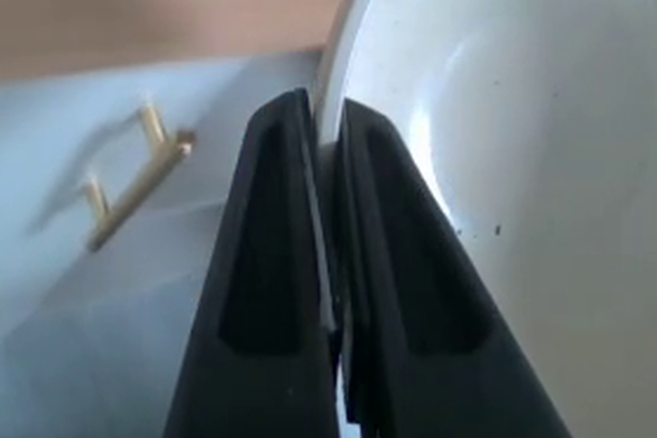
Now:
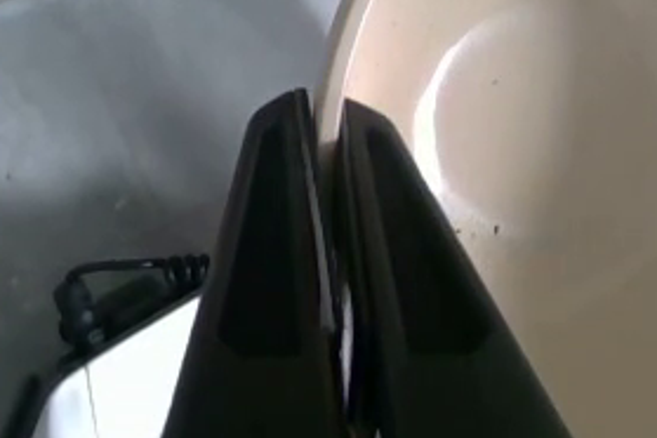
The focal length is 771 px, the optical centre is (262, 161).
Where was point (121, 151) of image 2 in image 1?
[106, 436]
